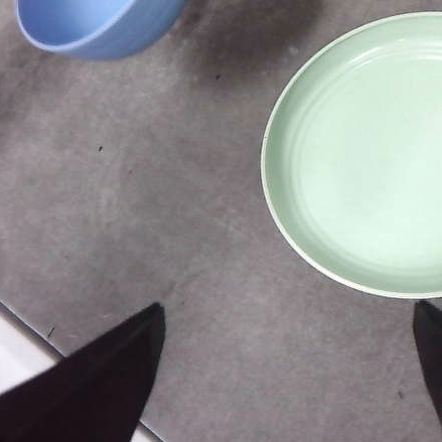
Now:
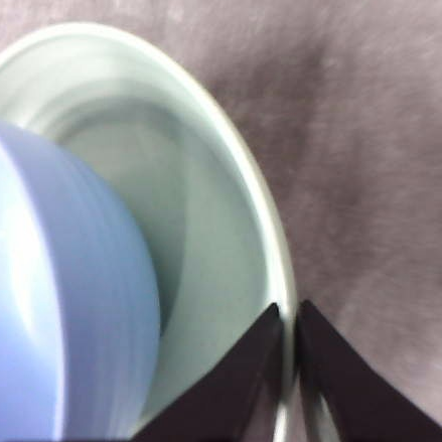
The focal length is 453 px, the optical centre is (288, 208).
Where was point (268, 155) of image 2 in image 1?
[321, 21]
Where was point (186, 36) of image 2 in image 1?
out of view
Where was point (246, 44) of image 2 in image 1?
out of view
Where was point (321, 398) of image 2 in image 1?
on the gripper
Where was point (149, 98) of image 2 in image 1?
out of view
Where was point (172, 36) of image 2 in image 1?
out of view
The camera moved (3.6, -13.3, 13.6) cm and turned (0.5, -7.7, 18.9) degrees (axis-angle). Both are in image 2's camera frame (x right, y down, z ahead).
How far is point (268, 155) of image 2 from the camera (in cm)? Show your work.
In image 1: (321, 21)
Lens distortion: small
Corrected for the turn = (321, 21) rotated by (-0.5, 7.7, -18.9) degrees = (319, 13)
Parallax in y = 13 − 155 = -142 px
Pixels from centre = 13 − 208 = -195 px
Depth = (focal length × move down − pixels from centre × move ahead) / parallax = (453 × (-13.3) − (-195) × 13.6) / (-142) = (-6024.9 − (-2652)) / (-142) = -3372.9 / (-142) = 23.8 cm
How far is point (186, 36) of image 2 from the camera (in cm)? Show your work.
In image 1: out of view, so can't triangulate
Depth by eye ≈ 29.4 cm
